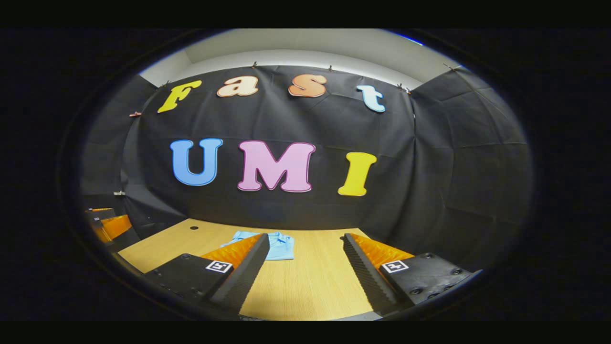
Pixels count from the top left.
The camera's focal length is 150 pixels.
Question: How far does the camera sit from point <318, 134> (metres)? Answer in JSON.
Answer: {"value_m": 0.667}

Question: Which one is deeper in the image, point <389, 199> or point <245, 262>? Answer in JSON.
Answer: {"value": "point <389, 199>"}

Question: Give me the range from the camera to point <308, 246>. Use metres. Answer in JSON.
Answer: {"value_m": 0.668}

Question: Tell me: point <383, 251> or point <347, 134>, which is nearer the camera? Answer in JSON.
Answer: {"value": "point <383, 251>"}

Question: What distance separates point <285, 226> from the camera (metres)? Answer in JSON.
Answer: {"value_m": 0.815}

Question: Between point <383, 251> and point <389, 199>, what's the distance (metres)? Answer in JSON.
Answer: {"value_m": 0.829}

